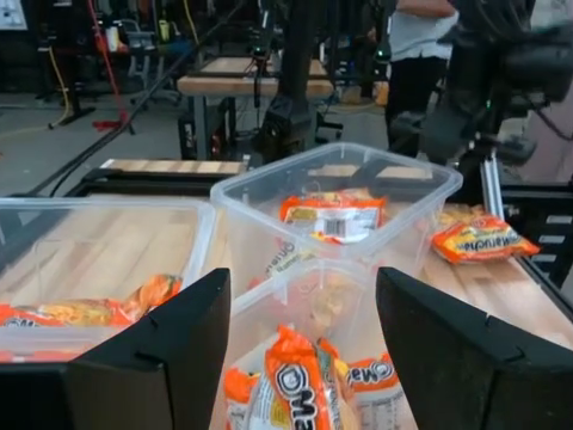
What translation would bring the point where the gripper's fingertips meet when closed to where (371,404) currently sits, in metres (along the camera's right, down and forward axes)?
(0.056, 0.114, 0.165)

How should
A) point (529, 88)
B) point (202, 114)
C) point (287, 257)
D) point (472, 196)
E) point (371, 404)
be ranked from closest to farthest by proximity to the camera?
point (371, 404), point (287, 257), point (529, 88), point (472, 196), point (202, 114)

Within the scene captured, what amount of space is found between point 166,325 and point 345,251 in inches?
10.35

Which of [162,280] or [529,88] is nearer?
[162,280]

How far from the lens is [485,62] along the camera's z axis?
482 millimetres

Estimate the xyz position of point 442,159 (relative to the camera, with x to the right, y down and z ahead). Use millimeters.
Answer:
(213, -76, 542)

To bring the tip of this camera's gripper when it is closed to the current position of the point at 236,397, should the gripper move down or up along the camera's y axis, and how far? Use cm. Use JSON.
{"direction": "down", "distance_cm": 9.7}

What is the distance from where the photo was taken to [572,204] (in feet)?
2.418

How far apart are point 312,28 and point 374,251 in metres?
0.418

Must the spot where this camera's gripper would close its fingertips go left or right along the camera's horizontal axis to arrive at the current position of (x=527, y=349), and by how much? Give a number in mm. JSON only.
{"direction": "right", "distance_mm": 34}

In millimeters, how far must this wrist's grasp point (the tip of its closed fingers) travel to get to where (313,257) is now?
216

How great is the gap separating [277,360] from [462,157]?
0.472 metres

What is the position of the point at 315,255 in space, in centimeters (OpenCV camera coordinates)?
(2.4, 3.3, 32.4)

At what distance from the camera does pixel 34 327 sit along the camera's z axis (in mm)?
230

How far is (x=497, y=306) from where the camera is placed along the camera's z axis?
1.617 ft

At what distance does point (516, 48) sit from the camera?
470mm

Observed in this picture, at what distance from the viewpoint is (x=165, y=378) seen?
0.187 feet

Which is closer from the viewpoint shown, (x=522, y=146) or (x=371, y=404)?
(x=371, y=404)

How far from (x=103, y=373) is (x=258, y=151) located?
0.670 m

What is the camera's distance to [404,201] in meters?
0.526

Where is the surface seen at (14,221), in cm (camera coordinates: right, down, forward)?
(-29.1, 0.7, 39.6)

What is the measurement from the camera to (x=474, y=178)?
2.326 feet

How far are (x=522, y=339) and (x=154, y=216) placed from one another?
389 millimetres

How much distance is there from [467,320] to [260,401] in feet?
0.459

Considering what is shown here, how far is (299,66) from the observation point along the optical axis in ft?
2.061

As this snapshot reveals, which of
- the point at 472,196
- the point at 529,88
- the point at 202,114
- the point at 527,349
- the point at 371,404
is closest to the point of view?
the point at 527,349

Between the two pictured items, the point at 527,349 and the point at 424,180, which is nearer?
the point at 527,349
